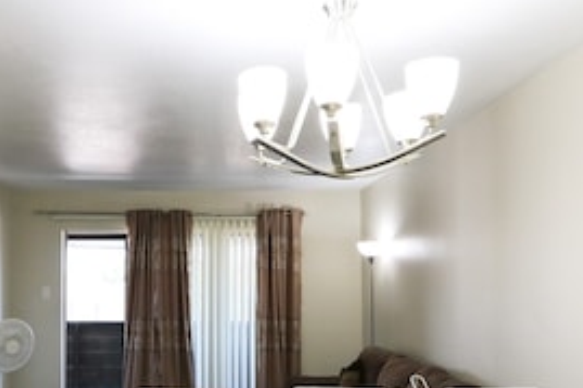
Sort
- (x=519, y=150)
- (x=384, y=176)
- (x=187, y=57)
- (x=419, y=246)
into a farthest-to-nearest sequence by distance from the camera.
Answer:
(x=384, y=176) → (x=419, y=246) → (x=519, y=150) → (x=187, y=57)

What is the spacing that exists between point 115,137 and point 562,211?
251 centimetres

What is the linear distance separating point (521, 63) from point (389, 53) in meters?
0.65

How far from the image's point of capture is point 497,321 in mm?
3410

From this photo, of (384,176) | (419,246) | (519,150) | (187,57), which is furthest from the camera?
(384,176)

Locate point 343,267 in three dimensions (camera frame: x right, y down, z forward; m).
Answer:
(0.49, 0.77, 6.33)

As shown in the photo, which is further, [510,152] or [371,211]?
[371,211]

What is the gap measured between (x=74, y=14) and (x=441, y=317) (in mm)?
3019

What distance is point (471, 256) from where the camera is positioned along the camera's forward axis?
12.4 ft

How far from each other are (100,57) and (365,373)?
371cm

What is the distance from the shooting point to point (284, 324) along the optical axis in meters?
5.98

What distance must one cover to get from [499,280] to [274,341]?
298 centimetres

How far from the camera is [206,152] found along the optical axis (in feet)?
14.4

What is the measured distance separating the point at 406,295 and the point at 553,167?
214cm

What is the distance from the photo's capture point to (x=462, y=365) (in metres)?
3.82

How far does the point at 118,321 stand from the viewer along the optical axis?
255 inches

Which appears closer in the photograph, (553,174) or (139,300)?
(553,174)

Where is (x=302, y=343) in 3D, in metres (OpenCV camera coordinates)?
(0.09, 1.51, 6.13)

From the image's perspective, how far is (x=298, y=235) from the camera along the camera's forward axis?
6121 mm

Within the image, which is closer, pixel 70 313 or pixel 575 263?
pixel 575 263

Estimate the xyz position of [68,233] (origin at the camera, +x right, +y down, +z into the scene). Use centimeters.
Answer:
(-228, 40, 606)

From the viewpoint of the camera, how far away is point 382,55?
2.72m

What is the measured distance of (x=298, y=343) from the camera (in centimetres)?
598
